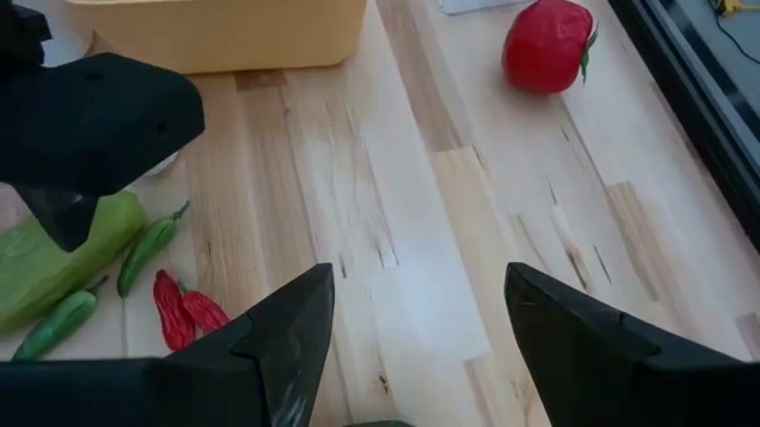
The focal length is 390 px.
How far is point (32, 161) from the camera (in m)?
0.12
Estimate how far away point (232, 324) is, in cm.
7.0
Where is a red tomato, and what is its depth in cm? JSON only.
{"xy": [548, 43], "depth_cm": 27.6}
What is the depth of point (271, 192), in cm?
27.5
